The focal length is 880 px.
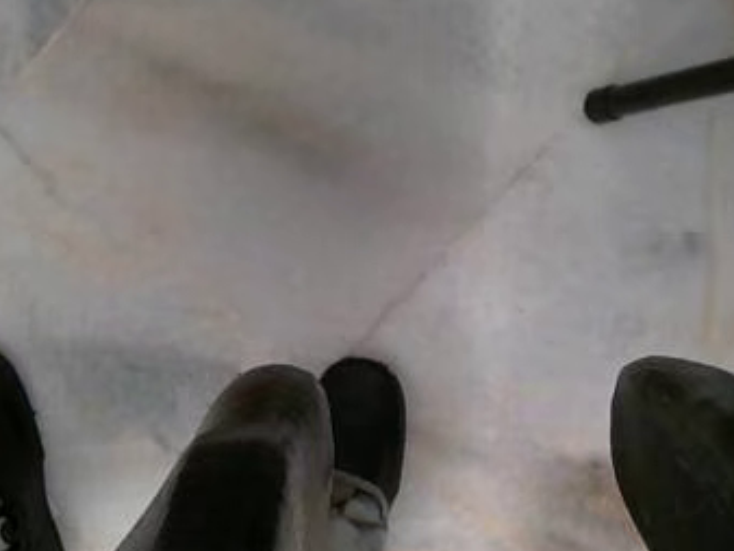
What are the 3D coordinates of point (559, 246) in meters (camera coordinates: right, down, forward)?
(0.137, -0.020, 0.629)

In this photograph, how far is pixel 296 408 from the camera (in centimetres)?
8.0

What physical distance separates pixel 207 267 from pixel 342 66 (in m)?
0.176

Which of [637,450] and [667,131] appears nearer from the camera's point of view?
[637,450]

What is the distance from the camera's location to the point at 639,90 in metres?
0.581

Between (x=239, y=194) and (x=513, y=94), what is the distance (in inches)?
8.26

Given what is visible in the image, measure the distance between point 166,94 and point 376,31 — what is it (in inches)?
6.32

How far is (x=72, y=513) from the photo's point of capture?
64.9 cm

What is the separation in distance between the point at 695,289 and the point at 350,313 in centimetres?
24.7

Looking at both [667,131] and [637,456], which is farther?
[667,131]

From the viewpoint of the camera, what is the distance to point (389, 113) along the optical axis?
2.107 ft

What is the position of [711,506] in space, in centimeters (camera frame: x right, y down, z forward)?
(2.9, 1.9, 7.2)

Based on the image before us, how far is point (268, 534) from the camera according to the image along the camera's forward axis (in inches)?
2.52

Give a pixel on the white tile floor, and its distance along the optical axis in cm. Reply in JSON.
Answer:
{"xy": [335, 105], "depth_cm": 64.6}

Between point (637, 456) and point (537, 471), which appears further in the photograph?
point (537, 471)

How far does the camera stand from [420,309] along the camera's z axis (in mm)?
635

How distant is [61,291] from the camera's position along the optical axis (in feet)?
2.153

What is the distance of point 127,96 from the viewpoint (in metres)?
0.659
